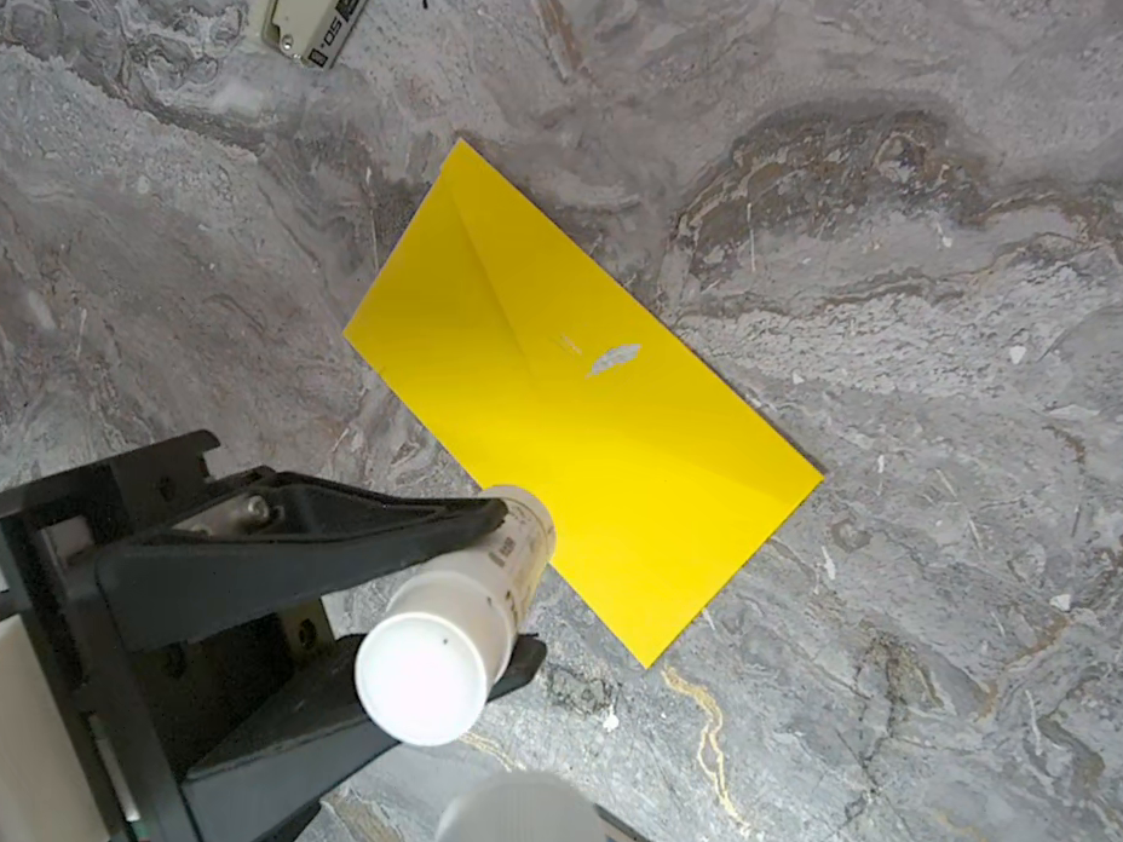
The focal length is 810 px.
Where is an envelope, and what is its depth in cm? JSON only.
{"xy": [514, 346], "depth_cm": 38.0}
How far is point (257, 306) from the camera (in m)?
0.45
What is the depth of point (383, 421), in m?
0.41
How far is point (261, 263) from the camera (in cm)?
44.1
